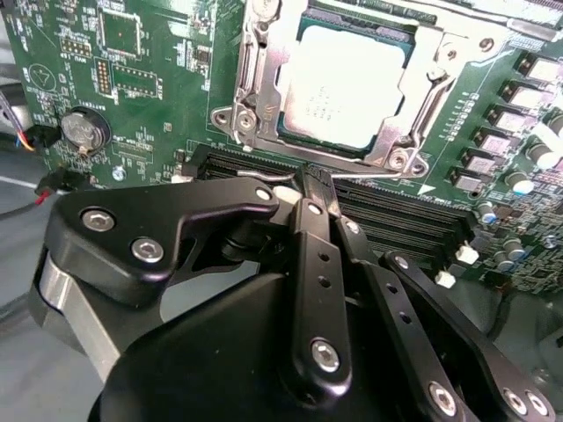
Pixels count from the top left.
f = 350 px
> Along the camera's depth axis, how much farther is the coin battery at (81,130) than the silvery cover at (438,54)?
A) 6.9 centimetres
B) 11.7 centimetres
C) 4.1 centimetres
C
> Along the camera's depth axis, how much farther is the spot at pixel (28,252) than the spot at pixel (249,400)?
A) 22.6 centimetres
B) 10.3 centimetres
C) 4.7 centimetres
B
> How much distance separates the camera from the socket at (400,159)?
A) 15.3 centimetres
B) 3.5 centimetres
C) 7.3 centimetres
A
> Compute the depth of the spot at pixel (35,68) in camera coordinates.
A) 15.5 centimetres
B) 28.1 centimetres
A
> Can you tell me whether the chip at (343,83) or the spot at pixel (513,220) is closer to the camera?
A) the chip at (343,83)
B) the spot at pixel (513,220)
A
> Find out if the spot at pixel (52,272) is farther than 17 centimetres from the camera
A) Yes
B) No
B
> What's the range from the camera to the spot at pixel (289,83)?
A) 13.7 centimetres
B) 34.0 centimetres
C) 53.6 centimetres
D) 21.6 centimetres
A
> Any idea how far the socket at (400,159) is from the coin battery at (81,130)?
A) 15.0 centimetres
B) 27.0 centimetres
C) 8.3 centimetres
A
